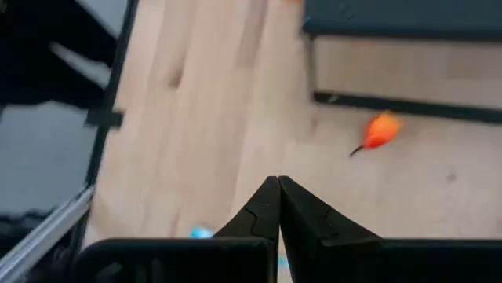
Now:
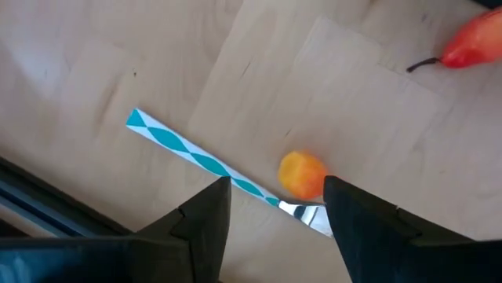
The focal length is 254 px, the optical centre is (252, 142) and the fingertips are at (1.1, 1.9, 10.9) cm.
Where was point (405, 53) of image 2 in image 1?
[345, 146]
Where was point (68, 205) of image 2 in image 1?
out of view
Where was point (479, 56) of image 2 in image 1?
[381, 139]
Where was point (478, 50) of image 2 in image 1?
[379, 136]
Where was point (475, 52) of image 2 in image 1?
[378, 138]
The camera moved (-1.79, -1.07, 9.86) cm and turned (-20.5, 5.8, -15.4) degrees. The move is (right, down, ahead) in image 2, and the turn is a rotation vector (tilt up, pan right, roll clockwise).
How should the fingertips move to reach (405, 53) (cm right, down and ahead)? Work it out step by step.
Same point in image 1: (345, 146)
Lens distortion: small
Without the rotation = (345, 146) rotated by (20.5, -5.8, 15.4) degrees = (328, 76)
Shift in x = 328 - 405 = -77 px
Pixels from centre = 328 - 252 = 76 px
Depth = (focal length * move right - pixels from centre * move ahead) / shift = (254 * (-1.79) - 76 * 9.86) / (-77) = (-454.66 - 749.36) / (-77) = -1204.02 / (-77) = 15.6 cm
Right of the camera ~ 9.6 cm
Down from the camera ~ -5.6 cm
Offset = (right, down, depth) - fingertips = (9.6, -5.6, 15.6) - (1.1, 1.9, 10.9) = (8.5, -7.5, 4.7) cm
Between the fingers? no
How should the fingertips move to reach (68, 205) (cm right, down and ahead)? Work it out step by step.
Same point in image 1: out of view, so can't triangulate
Depth ~ 19.9 cm
Right of the camera ~ -14.6 cm
Down from the camera ~ 5.0 cm
Offset = (right, down, depth) - fingertips = (-14.6, 5.0, 19.9) - (1.1, 1.9, 10.9) = (-15.7, 3.1, 9.0) cm
Between the fingers? no
